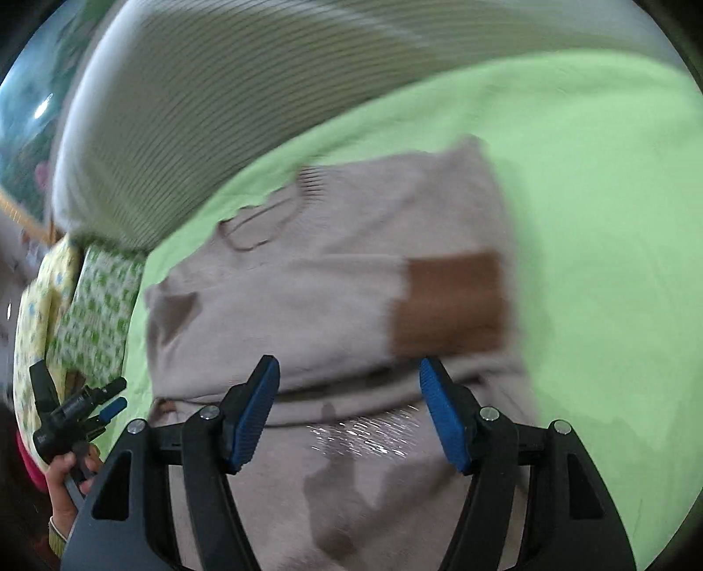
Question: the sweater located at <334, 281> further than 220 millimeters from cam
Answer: no

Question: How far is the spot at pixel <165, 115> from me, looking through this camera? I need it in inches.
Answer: 8.6 inches

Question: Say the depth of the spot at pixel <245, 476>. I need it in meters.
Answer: 0.188 meters

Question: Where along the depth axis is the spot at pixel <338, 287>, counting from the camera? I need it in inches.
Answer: 6.8 inches

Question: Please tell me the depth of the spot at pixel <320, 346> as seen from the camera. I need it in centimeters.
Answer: 15.9 centimeters

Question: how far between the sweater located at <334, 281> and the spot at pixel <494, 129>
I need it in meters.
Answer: 0.178 meters

